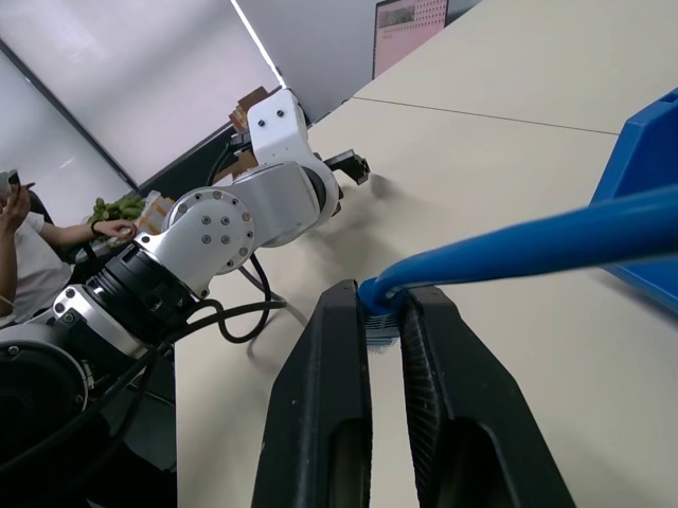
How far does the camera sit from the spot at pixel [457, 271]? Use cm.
6.1 cm from the camera.
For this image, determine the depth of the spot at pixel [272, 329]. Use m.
It's about 0.356 m away.
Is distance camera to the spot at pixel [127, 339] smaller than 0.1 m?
No.
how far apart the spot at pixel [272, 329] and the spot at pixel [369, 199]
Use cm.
roughly 16.5 cm
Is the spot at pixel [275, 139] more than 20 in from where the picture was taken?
No.
